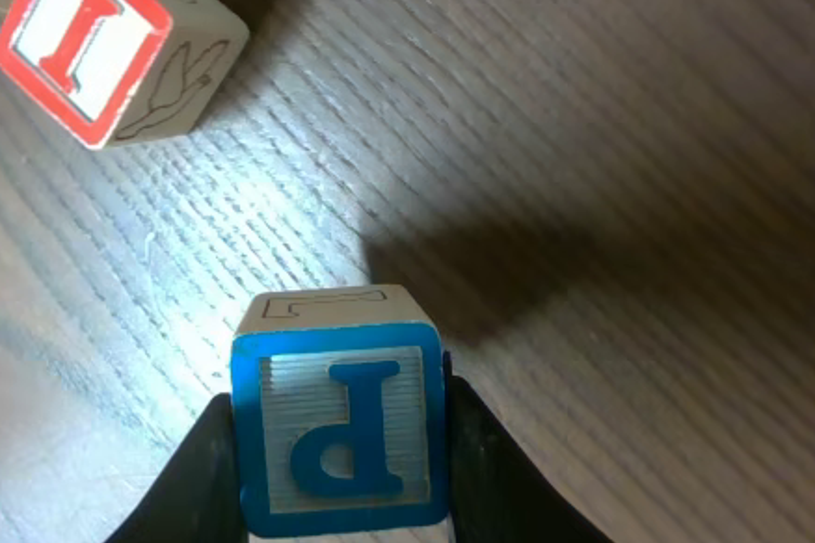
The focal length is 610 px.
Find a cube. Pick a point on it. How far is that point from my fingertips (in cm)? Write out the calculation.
Where the fingertips would meet: pixel (322, 438), depth ≈ 9.5 cm
Cube: pixel (335, 356), depth ≈ 8.4 cm
Forward = object depth - fingertip depth = 8.4 - 9.5 = -1.1 cm
Right of the fingertips ≈ 0.2 cm
Down from the fingertips ≈ -1.5 cm
Straight-line distance = √(forward² + right² + down²) = √((-1.1)² + 0.2² + (-1.5)²) = 1.9 cm
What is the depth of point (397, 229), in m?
0.13
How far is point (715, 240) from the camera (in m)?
0.11
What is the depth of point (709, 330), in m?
0.11
